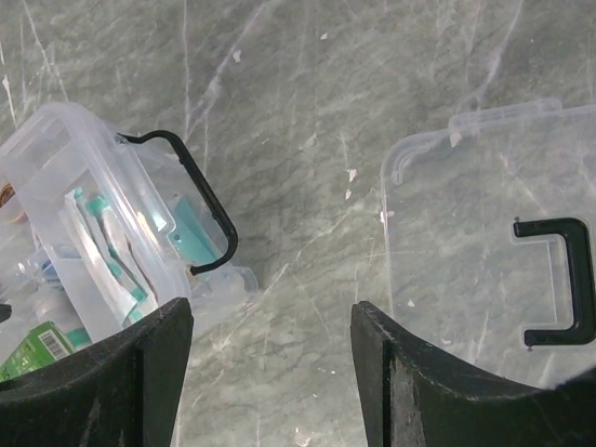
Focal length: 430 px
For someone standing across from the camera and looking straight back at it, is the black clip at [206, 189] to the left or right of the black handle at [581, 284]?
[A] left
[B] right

[B]

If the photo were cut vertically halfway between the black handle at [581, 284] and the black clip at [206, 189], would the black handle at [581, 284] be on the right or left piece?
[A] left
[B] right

[B]

